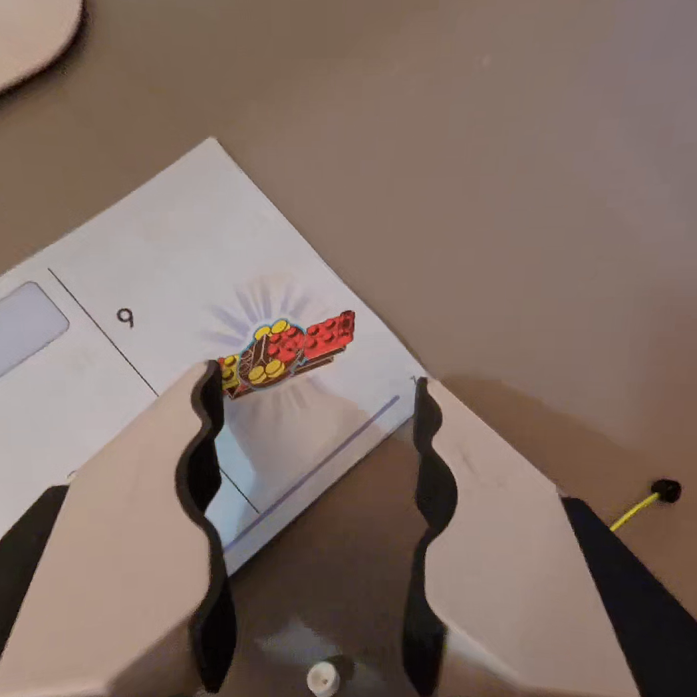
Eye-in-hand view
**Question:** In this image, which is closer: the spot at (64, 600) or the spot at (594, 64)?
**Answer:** the spot at (64, 600)

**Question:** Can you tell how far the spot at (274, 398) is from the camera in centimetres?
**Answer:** 14.9 cm

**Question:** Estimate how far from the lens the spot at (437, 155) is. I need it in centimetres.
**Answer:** 18.6 cm

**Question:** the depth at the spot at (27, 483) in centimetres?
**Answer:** 13.3 cm

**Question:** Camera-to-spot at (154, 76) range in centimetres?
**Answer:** 18.2 cm

